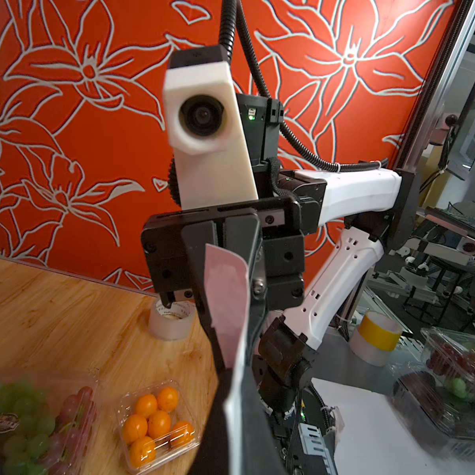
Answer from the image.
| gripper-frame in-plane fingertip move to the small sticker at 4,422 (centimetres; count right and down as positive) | [-23.4, 20.1] |
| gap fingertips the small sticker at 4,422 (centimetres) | 32.3 |
